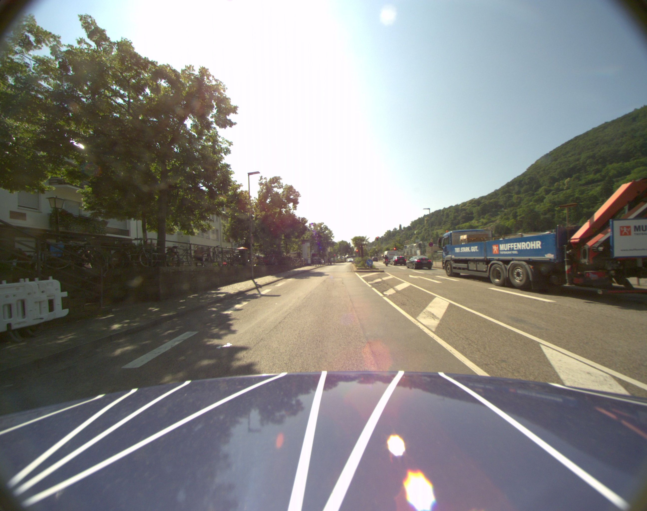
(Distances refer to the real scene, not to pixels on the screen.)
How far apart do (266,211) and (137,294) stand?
17.2m

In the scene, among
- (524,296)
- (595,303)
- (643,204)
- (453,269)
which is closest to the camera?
(643,204)

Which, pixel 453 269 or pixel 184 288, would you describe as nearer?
pixel 184 288

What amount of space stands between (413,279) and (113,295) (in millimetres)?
14610

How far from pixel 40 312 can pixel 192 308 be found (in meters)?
3.13

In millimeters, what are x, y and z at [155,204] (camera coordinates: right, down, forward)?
(-7444, -2341, 9985)

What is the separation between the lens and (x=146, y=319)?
5.96m

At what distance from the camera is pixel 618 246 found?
574cm

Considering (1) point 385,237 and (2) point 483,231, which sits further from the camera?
(1) point 385,237

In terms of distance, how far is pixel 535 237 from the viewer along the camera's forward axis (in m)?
10.1

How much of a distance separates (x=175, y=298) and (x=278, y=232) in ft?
46.5

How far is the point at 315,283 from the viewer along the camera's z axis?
540 inches

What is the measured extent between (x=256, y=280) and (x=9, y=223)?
48.9ft

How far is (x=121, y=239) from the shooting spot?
20760 millimetres

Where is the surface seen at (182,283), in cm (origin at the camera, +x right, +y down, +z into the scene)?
(-566, 103, 901)

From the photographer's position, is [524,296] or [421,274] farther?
[421,274]

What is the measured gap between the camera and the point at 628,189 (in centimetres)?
640

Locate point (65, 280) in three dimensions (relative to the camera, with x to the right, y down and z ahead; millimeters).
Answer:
(-7460, 636, 6545)

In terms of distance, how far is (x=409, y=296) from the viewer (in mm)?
9022

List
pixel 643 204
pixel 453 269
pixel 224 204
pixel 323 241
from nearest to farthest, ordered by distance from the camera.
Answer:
pixel 643 204, pixel 224 204, pixel 453 269, pixel 323 241

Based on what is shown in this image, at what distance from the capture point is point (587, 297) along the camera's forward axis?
26.4ft

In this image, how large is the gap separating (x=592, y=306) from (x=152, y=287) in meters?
13.9

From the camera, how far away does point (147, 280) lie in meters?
7.93
